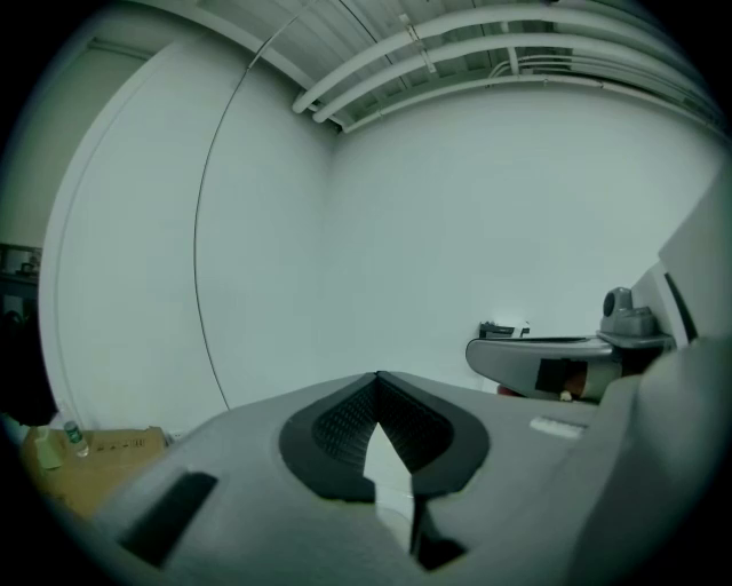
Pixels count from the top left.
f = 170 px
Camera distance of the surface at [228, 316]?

69.1 cm

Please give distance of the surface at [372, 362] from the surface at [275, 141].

144.5 cm

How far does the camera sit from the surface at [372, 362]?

88.6 cm

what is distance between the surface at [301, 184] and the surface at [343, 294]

78.0 cm

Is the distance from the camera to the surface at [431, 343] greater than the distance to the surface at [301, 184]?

no

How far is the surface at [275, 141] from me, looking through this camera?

78.3 cm

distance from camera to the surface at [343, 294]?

101.9 cm

